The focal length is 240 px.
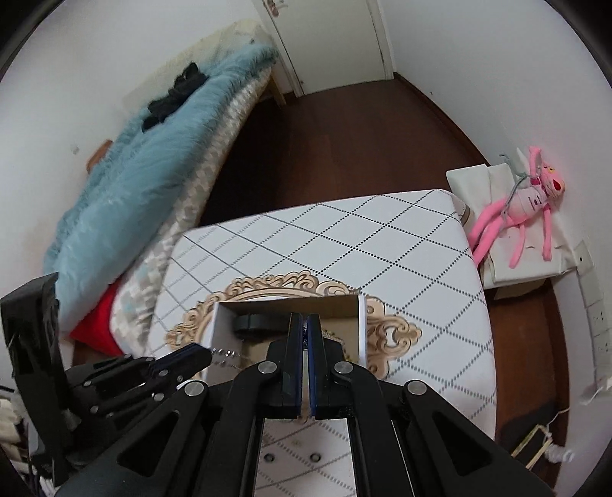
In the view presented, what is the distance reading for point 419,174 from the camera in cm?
95.8

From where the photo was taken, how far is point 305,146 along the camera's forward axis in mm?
1321

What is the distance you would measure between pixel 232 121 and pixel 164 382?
1030 mm

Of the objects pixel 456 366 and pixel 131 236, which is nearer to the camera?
pixel 456 366

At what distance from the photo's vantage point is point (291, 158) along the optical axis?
1.29 metres

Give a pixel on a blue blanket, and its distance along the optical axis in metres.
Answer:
(145,171), 0.481 metres

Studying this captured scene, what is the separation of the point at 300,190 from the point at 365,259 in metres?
0.87

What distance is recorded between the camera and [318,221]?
390 millimetres

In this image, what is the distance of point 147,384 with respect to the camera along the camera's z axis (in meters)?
0.12

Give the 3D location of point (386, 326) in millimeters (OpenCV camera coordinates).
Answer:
(102, 83, 274)

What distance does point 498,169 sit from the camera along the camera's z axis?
21.74 inches

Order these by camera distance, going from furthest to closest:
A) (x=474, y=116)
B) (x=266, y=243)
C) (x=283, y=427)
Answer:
(x=474, y=116)
(x=266, y=243)
(x=283, y=427)

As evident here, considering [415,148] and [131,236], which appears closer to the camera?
[131,236]

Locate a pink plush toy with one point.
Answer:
(523, 202)

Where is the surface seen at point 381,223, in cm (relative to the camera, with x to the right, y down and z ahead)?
(12.1, -5.7, 35.1)

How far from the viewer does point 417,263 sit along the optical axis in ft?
0.99

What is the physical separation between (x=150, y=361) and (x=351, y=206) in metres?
0.36

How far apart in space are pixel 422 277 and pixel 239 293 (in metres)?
0.28

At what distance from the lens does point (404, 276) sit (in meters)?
0.30
